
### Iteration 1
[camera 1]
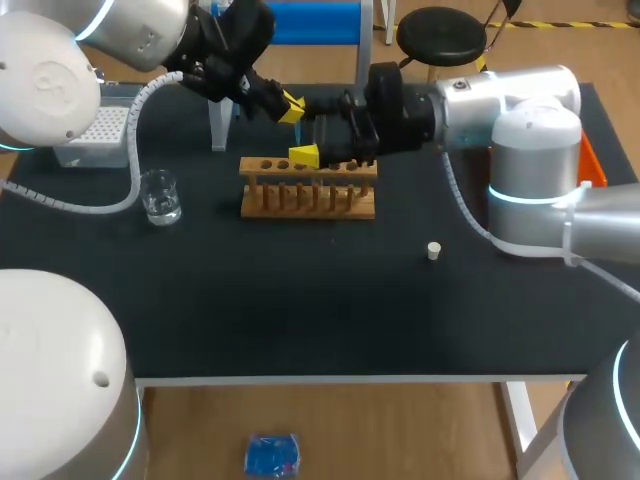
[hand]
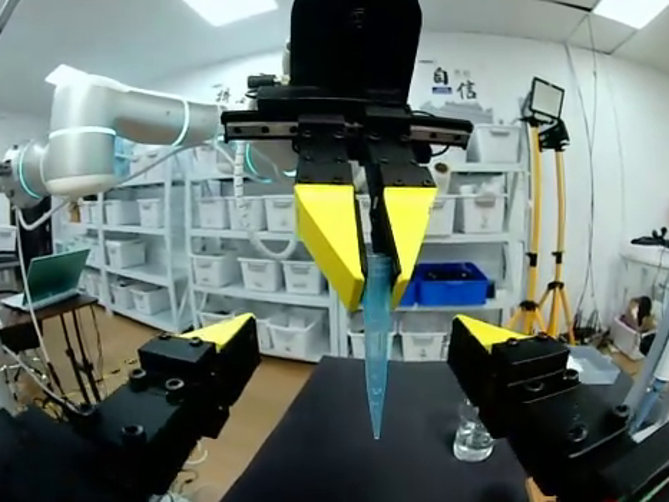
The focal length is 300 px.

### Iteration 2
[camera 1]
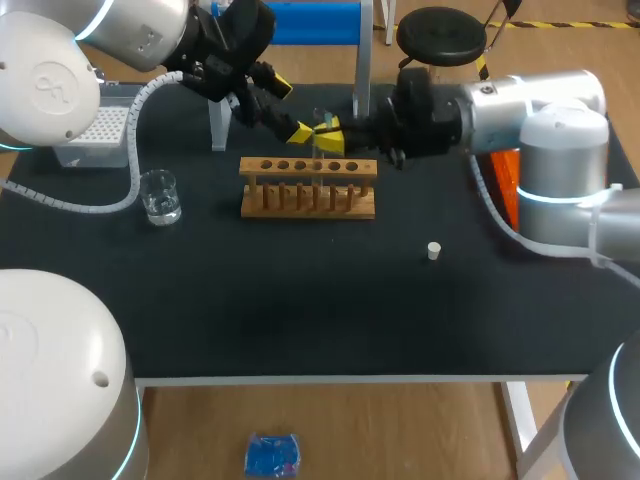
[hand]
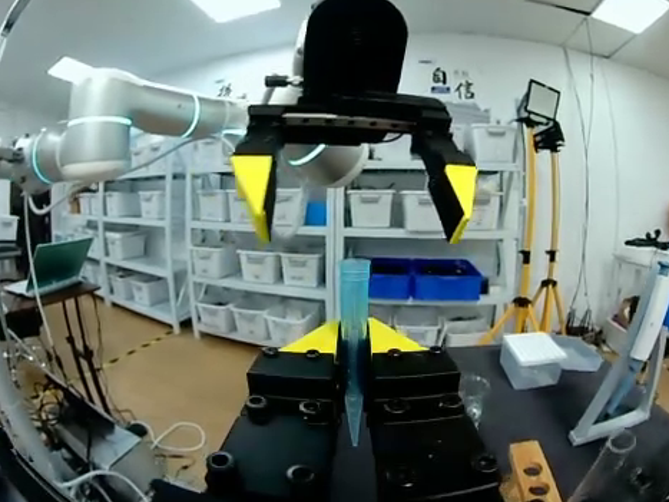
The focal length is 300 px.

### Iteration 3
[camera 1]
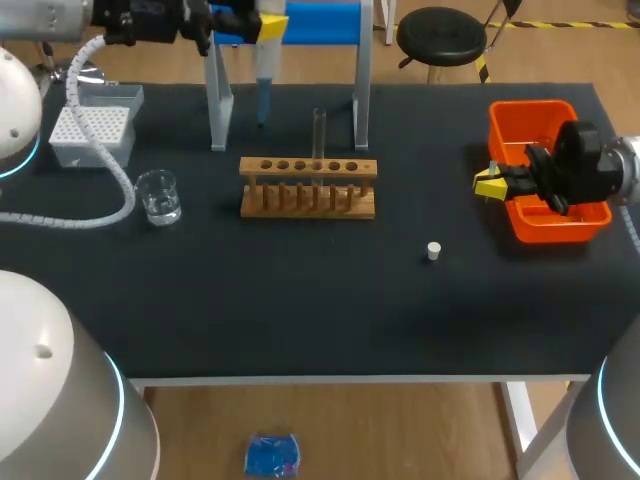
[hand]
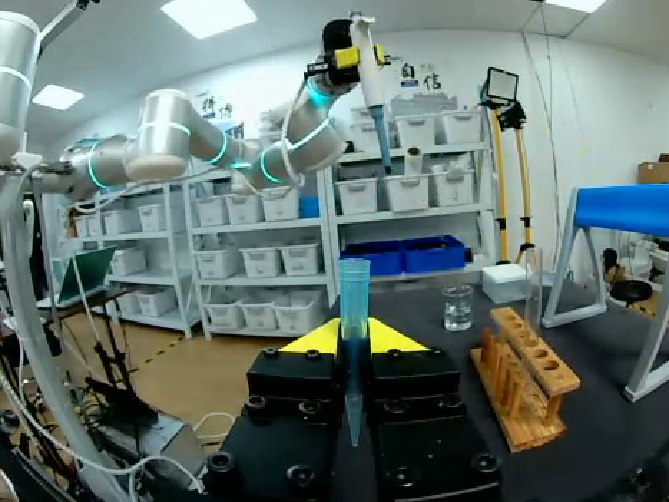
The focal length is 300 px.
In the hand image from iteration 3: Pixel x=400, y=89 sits 231 cm from the camera.
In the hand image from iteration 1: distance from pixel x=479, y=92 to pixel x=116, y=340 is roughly 370 cm
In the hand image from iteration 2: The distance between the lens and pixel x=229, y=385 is 168 cm.
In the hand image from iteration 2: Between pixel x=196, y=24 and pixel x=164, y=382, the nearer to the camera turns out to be pixel x=164, y=382.
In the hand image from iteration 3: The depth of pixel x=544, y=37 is 191 cm.
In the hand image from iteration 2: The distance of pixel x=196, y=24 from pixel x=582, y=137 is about 350 cm.
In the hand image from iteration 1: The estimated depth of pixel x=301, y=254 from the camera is 230 cm.
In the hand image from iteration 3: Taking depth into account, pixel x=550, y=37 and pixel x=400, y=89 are 183 cm apart.
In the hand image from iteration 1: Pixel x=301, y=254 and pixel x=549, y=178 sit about 203 cm from each other.
